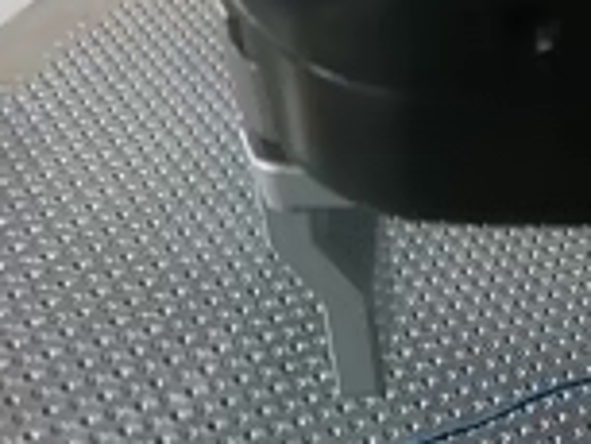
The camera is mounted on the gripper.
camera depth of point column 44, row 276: 72.7 centimeters
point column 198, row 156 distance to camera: 85.5 centimeters
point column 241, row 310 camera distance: 71.7 centimeters
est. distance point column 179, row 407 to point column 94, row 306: 9.7 centimeters
